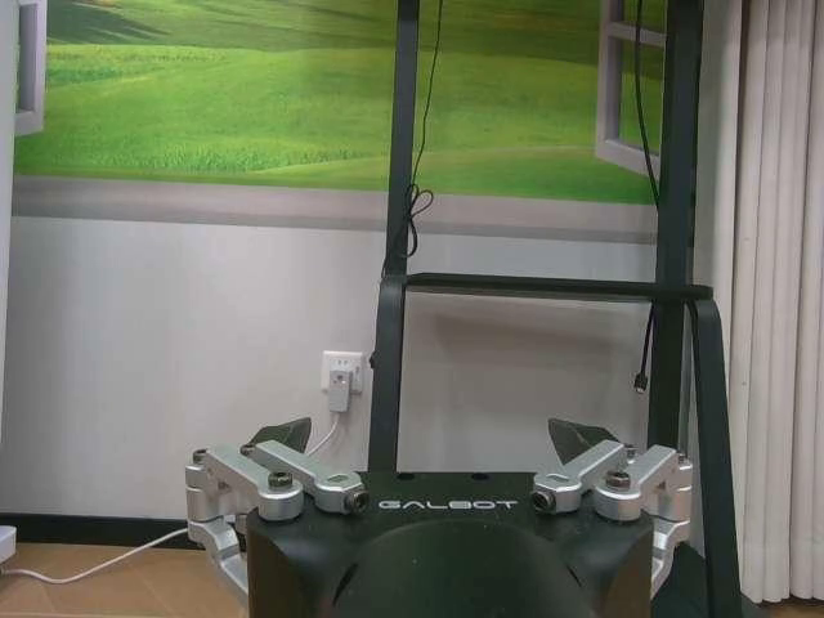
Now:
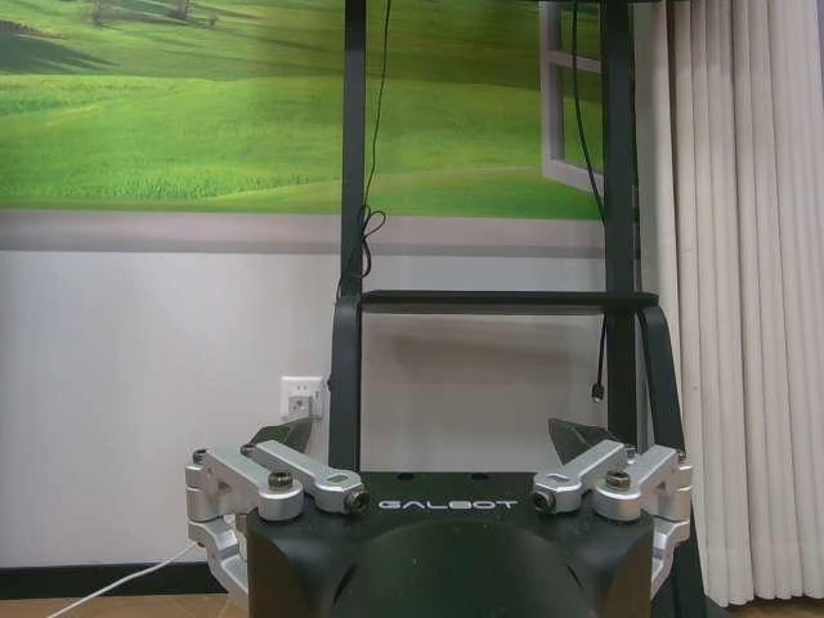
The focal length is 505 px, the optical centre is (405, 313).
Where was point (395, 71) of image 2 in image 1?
[449, 43]
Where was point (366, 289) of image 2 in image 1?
[410, 270]
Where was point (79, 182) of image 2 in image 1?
[132, 152]
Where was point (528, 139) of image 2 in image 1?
[582, 117]
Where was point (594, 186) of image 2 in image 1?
[649, 168]
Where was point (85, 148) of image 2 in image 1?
[139, 119]
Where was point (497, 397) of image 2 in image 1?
[536, 380]
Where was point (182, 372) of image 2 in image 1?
[228, 342]
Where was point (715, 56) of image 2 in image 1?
[794, 28]
